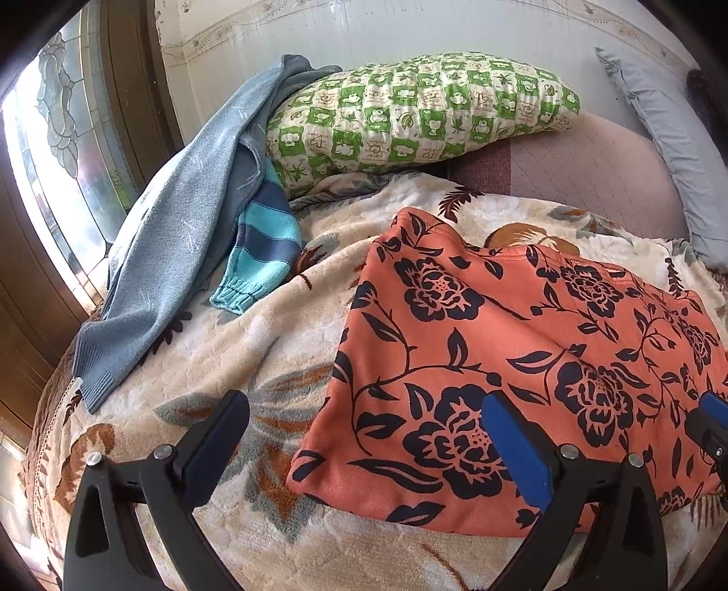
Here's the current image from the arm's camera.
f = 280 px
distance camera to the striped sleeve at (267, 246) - 31.9 centimeters
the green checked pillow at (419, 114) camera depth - 29.8 centimeters
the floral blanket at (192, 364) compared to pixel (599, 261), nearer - the floral blanket at (192, 364)
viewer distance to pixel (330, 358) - 21.8 centimeters
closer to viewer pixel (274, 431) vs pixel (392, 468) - pixel (392, 468)
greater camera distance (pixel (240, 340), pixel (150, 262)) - pixel (150, 262)
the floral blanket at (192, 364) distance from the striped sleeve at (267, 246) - 16.7 centimeters
